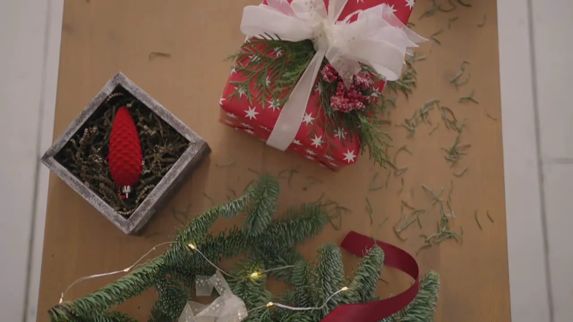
Q1. Find out if the dark red satin ribbon is farther than 40 cm from the camera
Reply YES or NO.
A1. YES.

Q2. Distance of the red knitted pine cone ornament seen at column 125, row 150 from the lens? Round it.
A2. 66 cm.

Q3. Distance from the red knitted pine cone ornament seen at column 125, row 150 to the evergreen garland seen at column 258, row 257? Round it.
A3. 21 cm.

Q4. What's the camera depth reading for the rustic wooden frame box seen at column 165, row 181? Round it.
A4. 67 cm.

Q5. What depth does the camera see the string of fairy lights at? Round it.
A5. 68 cm.

Q6. Not the pixel distance, the real one: how far is the rustic wooden frame box seen at column 165, row 181 from the string of fairy lights seen at column 212, row 264? Round it.
A6. 12 cm.

Q7. Say the depth of the cedar sprig on gift seen at column 339, row 113. Round it.
A7. 68 cm.

